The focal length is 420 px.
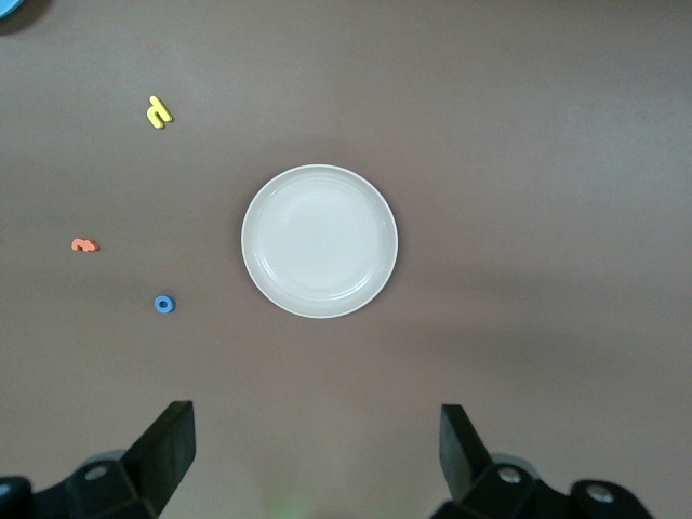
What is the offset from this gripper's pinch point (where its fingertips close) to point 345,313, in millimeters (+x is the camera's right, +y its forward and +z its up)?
(6, 391, -9)

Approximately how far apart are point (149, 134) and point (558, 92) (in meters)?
0.51

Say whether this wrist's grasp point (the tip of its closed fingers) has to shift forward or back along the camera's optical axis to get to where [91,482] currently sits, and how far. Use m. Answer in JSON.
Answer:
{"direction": "back", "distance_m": 0.063}

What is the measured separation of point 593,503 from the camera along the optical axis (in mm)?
93

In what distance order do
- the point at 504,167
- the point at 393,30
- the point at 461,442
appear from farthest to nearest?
the point at 504,167 > the point at 393,30 > the point at 461,442

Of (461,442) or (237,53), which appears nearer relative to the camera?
(461,442)

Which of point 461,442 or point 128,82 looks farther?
point 128,82

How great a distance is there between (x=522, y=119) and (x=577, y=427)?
1.465 ft

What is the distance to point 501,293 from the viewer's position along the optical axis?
0.56m

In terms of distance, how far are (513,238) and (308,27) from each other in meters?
0.37

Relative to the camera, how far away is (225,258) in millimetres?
564

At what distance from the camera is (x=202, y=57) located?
506mm

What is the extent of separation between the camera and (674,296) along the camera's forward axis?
0.56 m

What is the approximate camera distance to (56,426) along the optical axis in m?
0.63

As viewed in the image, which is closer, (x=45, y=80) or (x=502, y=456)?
(x=45, y=80)

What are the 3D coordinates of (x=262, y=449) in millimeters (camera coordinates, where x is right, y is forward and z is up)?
(-131, 631, -285)

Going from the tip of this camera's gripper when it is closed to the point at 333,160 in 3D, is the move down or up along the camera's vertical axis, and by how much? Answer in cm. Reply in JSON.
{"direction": "up", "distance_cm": 18.7}

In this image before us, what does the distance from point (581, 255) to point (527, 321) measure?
112mm

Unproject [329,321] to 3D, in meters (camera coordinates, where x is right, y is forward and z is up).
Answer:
(-0.027, 0.580, -0.084)

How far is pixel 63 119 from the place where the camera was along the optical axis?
52.7 centimetres

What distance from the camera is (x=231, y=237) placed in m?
0.56

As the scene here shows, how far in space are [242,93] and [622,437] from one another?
2.346 ft

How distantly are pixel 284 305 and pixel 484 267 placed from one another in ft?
0.89

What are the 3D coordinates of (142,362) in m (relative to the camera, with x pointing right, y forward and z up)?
(-0.299, 0.603, -0.147)

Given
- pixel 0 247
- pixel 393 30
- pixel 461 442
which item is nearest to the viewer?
pixel 461 442

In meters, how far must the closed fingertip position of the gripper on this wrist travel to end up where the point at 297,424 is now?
0.49

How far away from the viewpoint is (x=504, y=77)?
0.50 metres
